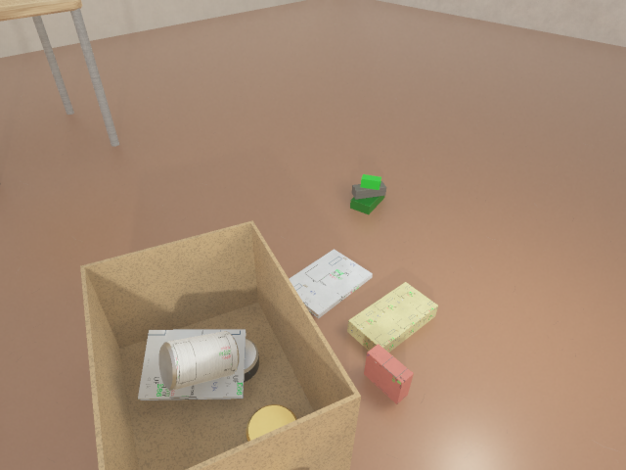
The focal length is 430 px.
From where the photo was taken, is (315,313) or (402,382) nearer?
(402,382)

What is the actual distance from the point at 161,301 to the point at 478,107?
5.136ft

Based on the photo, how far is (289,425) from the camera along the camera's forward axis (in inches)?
19.84

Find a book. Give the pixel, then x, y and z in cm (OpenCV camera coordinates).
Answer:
(329, 282), at (3.7, 10.8, 98.1)

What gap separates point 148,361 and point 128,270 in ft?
0.529

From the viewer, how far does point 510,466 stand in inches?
26.90

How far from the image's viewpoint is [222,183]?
1327 mm

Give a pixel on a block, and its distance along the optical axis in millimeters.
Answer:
(368,192), 1209 millimeters

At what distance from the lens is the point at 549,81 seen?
6.861ft

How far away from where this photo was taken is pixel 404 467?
0.680 metres

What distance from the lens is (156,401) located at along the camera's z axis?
0.758m

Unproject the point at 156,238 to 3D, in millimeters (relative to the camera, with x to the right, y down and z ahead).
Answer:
(-407, 9, 1115)

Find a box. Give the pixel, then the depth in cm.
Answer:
(387,373), 74.3 cm

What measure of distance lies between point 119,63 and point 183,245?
1.873 m

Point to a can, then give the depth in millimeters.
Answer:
(198,359), 664 millimeters

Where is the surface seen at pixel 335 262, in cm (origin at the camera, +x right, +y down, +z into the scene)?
(5.3, 6.7, 103.3)

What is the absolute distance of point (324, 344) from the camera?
595 mm

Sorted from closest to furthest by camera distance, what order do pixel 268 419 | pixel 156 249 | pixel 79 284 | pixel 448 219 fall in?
pixel 268 419
pixel 156 249
pixel 79 284
pixel 448 219

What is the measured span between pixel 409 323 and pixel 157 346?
47.8 cm

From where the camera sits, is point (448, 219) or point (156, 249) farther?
point (448, 219)

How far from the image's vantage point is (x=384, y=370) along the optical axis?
74.6 cm
